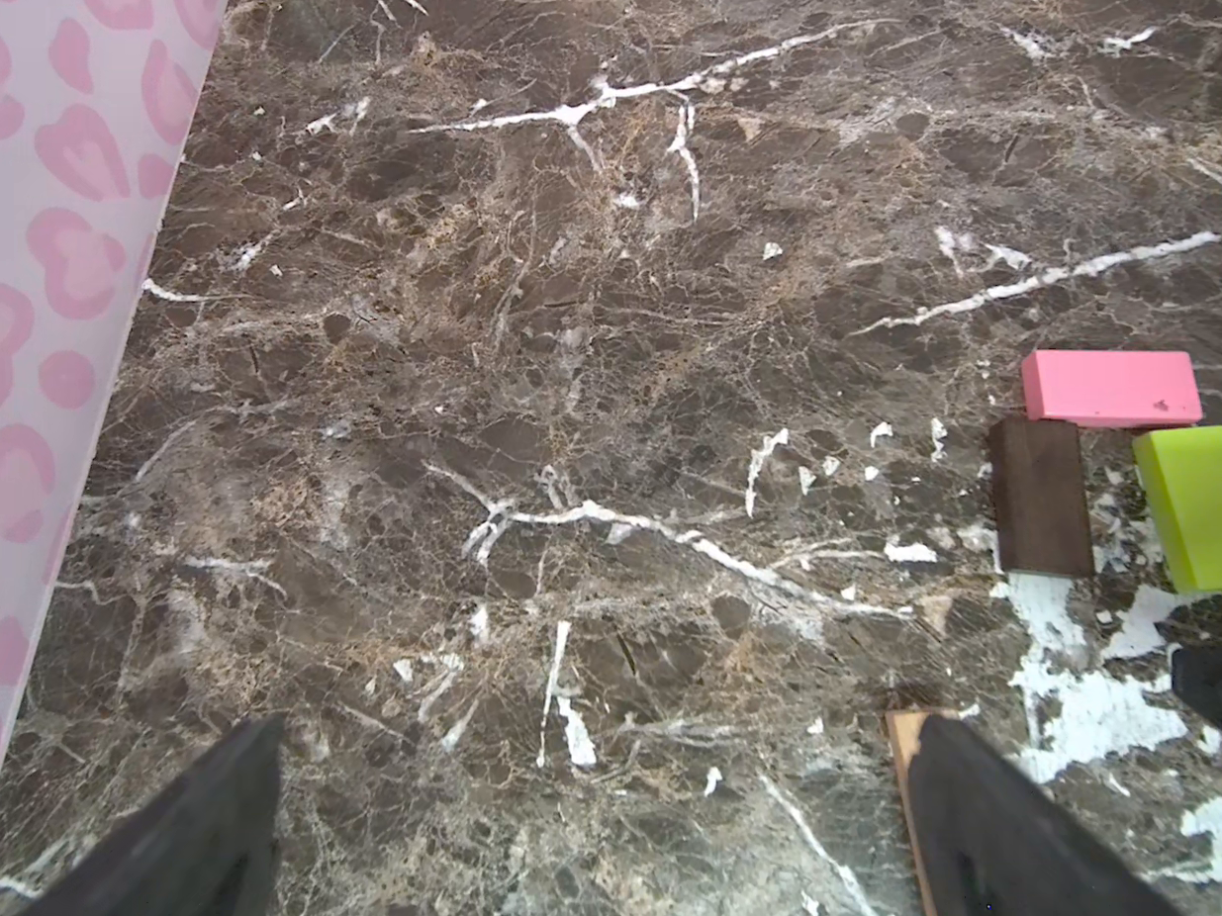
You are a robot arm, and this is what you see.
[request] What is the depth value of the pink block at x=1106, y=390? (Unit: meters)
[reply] About 0.284 meters from the camera.
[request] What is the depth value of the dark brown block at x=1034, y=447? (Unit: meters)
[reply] About 0.281 meters from the camera.
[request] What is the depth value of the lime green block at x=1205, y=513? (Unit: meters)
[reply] About 0.263 meters from the camera.
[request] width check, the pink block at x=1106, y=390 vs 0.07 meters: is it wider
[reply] nope
